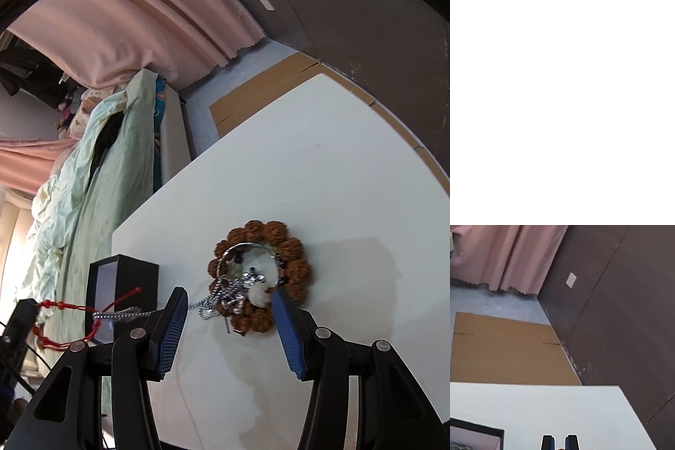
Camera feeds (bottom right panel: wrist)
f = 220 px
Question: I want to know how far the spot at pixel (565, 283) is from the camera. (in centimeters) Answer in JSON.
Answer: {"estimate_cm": 149.4}

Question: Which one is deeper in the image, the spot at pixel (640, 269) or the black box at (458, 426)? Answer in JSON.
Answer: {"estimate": "spot at pixel (640, 269)"}

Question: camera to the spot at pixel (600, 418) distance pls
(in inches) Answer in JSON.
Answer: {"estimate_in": 14.3}

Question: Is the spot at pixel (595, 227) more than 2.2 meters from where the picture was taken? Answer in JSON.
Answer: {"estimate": false}

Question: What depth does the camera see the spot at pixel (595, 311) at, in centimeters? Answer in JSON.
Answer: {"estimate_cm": 116.2}

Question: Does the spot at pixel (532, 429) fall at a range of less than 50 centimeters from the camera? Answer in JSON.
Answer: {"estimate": true}

